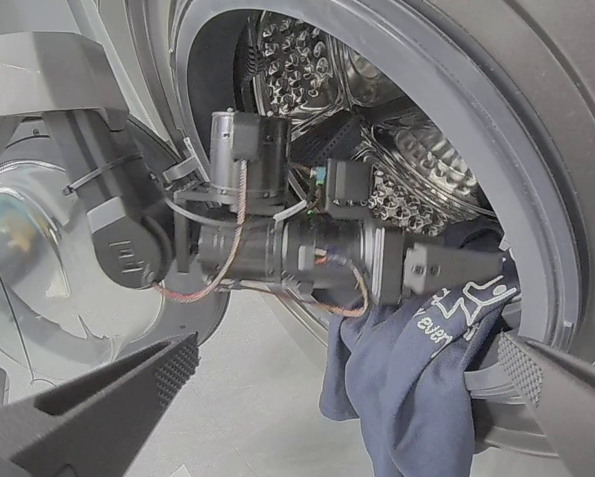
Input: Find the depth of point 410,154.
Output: 0.519 m
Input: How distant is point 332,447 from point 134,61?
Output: 0.655 m
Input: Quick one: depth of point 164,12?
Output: 0.194 m
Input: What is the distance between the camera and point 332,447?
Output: 0.546 m
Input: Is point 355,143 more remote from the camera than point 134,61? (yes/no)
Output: Yes
